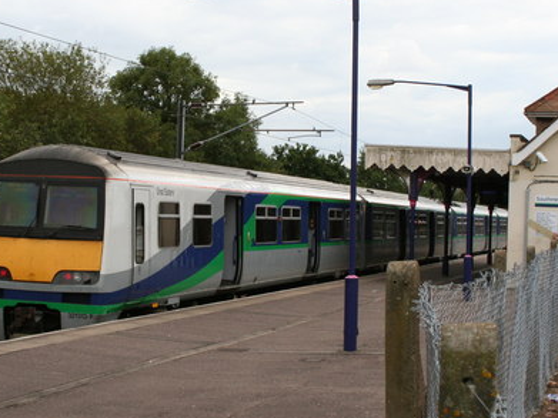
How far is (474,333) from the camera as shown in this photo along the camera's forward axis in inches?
202

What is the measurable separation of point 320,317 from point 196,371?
6.93 metres

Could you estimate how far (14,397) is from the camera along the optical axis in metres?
9.76

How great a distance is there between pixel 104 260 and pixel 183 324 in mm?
1662

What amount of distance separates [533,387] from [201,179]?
10954mm

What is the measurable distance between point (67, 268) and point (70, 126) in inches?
1095

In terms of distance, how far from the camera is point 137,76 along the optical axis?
256 feet

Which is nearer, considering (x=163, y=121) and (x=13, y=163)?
(x=13, y=163)

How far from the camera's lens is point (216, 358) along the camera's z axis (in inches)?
501

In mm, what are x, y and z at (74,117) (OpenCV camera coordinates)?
(-8697, -3893, 44062)

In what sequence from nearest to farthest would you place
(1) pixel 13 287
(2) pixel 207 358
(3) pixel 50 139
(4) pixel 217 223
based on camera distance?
1. (2) pixel 207 358
2. (1) pixel 13 287
3. (4) pixel 217 223
4. (3) pixel 50 139

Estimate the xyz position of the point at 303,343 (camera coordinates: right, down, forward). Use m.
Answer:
(0.34, 1.87, 14.56)

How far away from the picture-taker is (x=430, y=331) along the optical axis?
17.6ft

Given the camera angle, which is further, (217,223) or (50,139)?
(50,139)

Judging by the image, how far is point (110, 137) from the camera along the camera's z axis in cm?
5190

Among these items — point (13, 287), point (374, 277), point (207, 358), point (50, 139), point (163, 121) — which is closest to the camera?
point (207, 358)

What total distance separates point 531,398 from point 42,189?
28.7ft

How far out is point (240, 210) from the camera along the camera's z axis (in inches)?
842

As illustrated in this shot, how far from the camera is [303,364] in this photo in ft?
40.6

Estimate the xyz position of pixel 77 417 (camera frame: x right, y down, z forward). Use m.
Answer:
(-1.74, 1.80, 8.97)

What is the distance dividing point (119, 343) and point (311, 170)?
60.5 m

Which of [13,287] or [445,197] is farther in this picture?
[445,197]

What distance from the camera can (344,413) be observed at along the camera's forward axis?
9.21 metres
